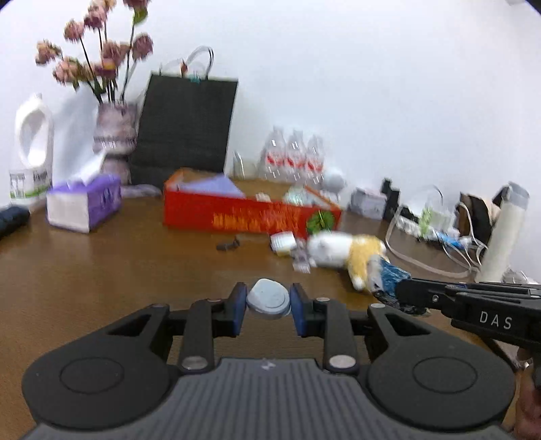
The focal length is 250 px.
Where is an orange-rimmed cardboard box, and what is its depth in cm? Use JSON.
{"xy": [186, 210], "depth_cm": 41.0}
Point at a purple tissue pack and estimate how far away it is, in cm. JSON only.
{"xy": [76, 205], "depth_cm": 31.5}
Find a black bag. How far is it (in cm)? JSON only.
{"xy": [185, 123], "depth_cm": 59.0}
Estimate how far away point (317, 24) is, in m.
0.62
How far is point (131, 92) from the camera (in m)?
0.62
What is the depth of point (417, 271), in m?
0.43
